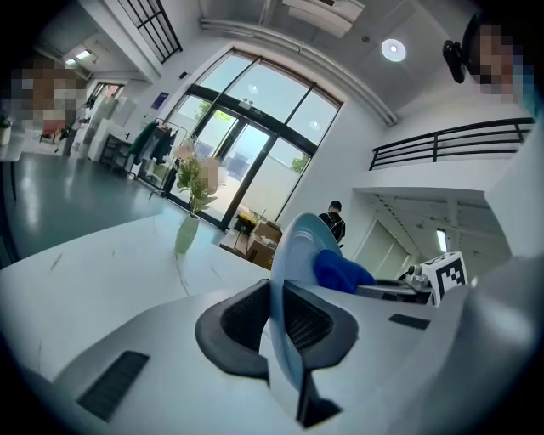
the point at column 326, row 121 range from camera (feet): 8.5
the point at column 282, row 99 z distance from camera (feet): 7.9
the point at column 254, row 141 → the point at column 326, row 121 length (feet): 6.2
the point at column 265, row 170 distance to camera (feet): 8.7
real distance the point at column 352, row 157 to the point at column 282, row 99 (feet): 7.0
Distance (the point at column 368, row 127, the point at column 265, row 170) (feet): 9.9
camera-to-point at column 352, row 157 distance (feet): 8.4
